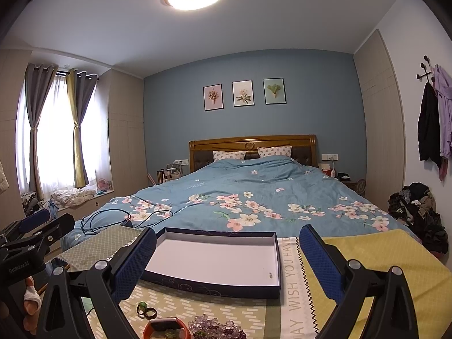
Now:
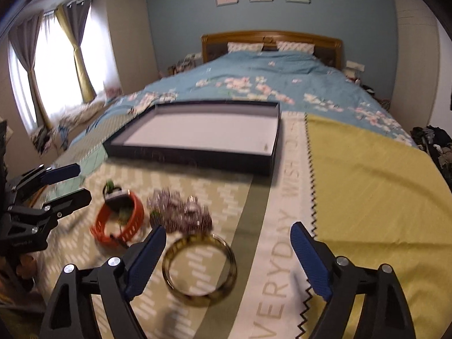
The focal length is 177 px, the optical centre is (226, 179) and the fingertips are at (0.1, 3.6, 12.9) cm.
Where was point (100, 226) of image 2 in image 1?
out of view
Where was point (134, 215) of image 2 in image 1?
[186, 338]
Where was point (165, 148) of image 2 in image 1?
[192, 281]
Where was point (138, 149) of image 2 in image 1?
[166, 278]
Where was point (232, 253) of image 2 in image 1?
out of view
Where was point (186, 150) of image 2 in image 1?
[211, 284]
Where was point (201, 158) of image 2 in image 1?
[227, 292]
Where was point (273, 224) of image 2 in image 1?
[288, 329]
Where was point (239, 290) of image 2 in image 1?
out of view
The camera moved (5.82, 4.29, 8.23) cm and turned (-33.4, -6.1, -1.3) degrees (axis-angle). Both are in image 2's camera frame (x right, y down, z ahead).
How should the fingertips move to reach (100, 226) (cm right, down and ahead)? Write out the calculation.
Match in image 1: out of view, so can't triangulate
Estimated depth: about 16.3 cm
Right of the camera: about -14.8 cm
Down from the camera: about 5.5 cm
Offset = (right, down, depth) - fingertips = (-14.8, 5.5, 16.3) - (0.1, 3.6, 12.9) = (-14.9, 1.9, 3.4) cm
If I closed now, would that point be between the fingertips? no
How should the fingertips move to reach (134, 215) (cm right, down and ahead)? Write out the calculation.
Match in image 1: (186, 338)
Lens distortion: significant, but it mostly cancels in the depth
Without the rotation = (186, 338) rotated by (33.4, 6.1, 1.3) degrees = (212, 204)
Parallax in x = 212 - 134 = 78 px
Pixels from centre = 212 - 226 = -14 px
Depth = (focal length * move right - pixels from centre * move ahead) / parallax = (177 * 5.82 - (-14) * 8.23) / 78 = (1030.14 - (-115.22)) / 78 = 1145.36 / 78 = 14.7 cm
Right of the camera: about -8.7 cm
Down from the camera: about 3.3 cm
Offset = (right, down, depth) - fingertips = (-8.7, 3.3, 14.7) - (0.1, 3.6, 12.9) = (-8.8, -0.3, 1.8) cm
If I closed now, would that point be between the fingertips? no
